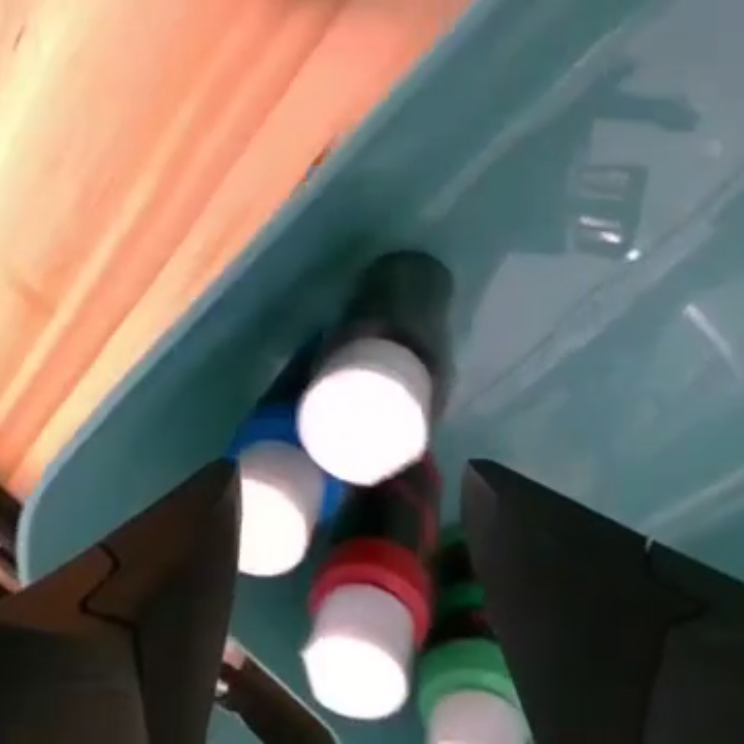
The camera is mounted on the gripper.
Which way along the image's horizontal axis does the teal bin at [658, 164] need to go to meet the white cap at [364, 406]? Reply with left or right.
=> left
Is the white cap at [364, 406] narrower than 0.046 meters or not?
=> yes
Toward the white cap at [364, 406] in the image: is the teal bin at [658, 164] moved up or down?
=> down
